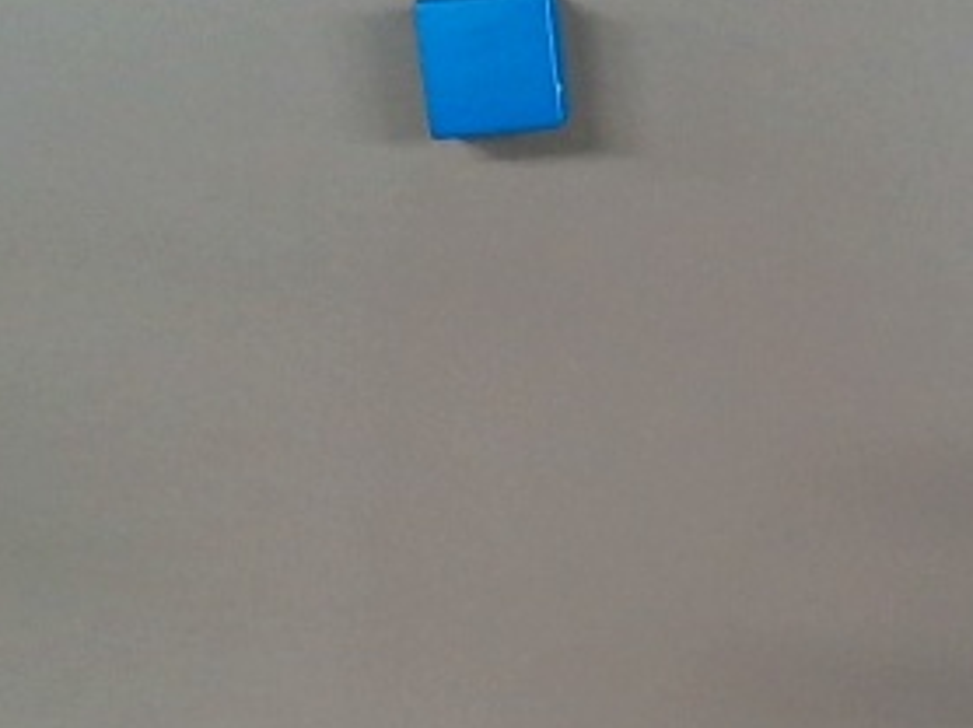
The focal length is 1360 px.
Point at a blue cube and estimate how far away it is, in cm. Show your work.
Pixel: (491, 64)
Opposite edges: (423, 70), (562, 56)
Size in pixels = √((562 − 423)² + (70 − 56)²) = 140 px
Physical size ≈ 5.1 cm
Depth = focal length × physical size / size in pixels = 1360 × 5.1 / 140 = 49.5 cm
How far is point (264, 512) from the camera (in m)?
0.60
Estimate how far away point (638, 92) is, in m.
0.54
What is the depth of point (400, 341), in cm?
57.2
